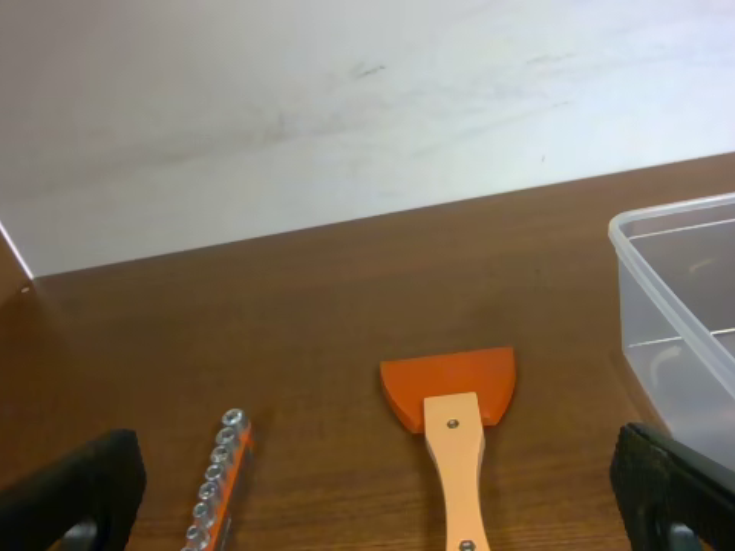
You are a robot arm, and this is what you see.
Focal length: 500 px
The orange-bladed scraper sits 9.5 in from the gripper's fingertips.
